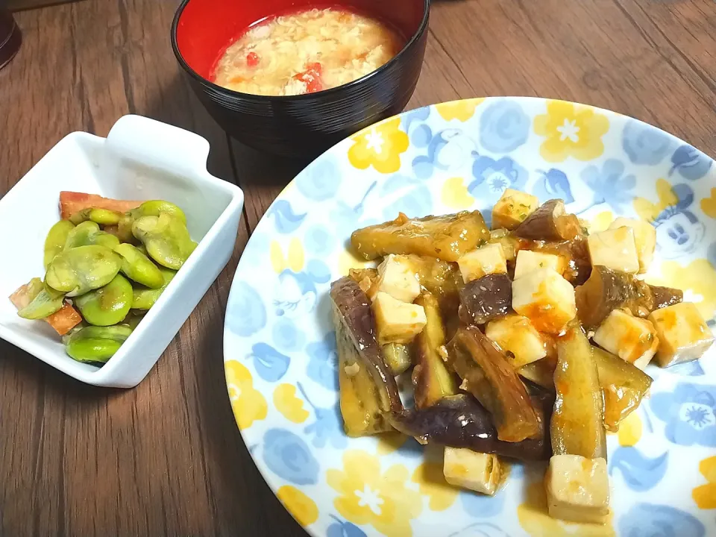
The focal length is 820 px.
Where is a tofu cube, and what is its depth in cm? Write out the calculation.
Pixel: (577, 488)
Endpoints: (556, 455), (600, 523)
Apparent size = √((600 − 556)² + (523 − 455)²) = 81 px
Physical size ≈ 2.9 cm
Depth = focal length × physical size / apparent size = 820 × 2.9 / 81 = 29.4 cm
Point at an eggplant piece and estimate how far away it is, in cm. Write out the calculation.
Pixel: (474, 428)
Endpoints: (394, 418), (547, 435)
Apparent size = √((547 − 394)² + (435 − 418)²) = 154 px
Physical size ≈ 5.7 cm
Depth = focal length × physical size / apparent size = 820 × 5.7 / 154 = 30.4 cm
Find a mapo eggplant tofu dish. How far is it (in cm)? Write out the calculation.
Pixel: (509, 341)
Endpoints: (333, 321), (700, 356)
Apparent size = √((700 − 333)² + (356 − 321)²) = 369 px
Physical size ≈ 14.4 cm
Depth = focal length × physical size / apparent size = 820 × 14.4 / 369 = 32.0 cm
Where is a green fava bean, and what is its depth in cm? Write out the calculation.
Pixel: (83, 269)
Endpoints: (45, 280), (121, 259)
Apparent size = √((121 − 45)² + (280 − 259)²) = 79 px
Physical size ≈ 3.2 cm
Depth = focal length × physical size / apparent size = 820 × 3.2 / 79 = 33.2 cm
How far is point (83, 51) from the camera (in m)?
0.510
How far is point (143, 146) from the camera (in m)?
0.378
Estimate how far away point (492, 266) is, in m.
0.332
